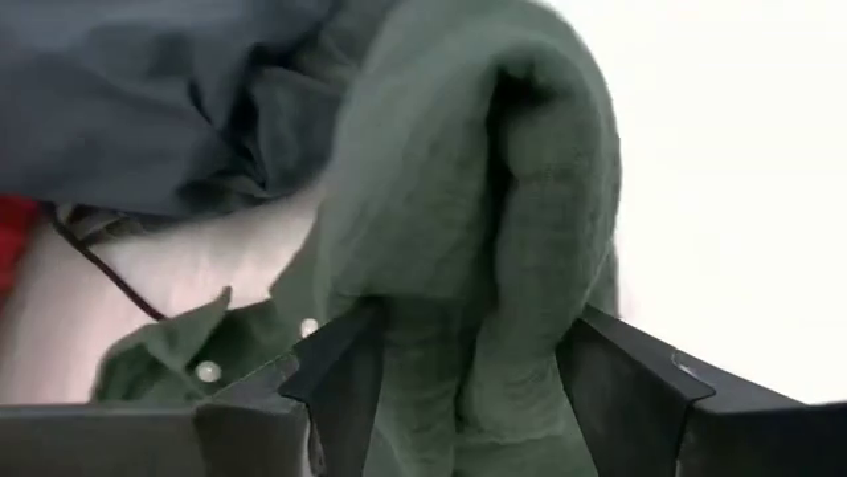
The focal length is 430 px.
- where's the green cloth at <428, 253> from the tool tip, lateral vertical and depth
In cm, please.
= left by 1.0, up by 2.1 and back by 0.9
